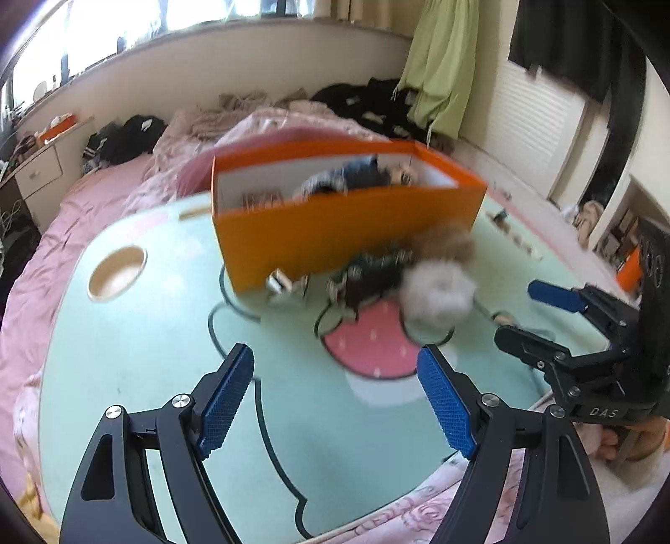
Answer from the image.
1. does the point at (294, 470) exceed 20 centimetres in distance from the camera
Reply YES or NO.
NO
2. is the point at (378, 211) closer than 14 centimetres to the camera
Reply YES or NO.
NO
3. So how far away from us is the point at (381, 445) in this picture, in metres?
approx. 0.118 metres
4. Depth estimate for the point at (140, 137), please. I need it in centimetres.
approx. 81.2 centimetres
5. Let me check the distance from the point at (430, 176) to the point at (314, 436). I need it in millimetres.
approx. 289 millimetres
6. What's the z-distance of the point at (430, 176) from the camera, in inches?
approx. 10.9 inches
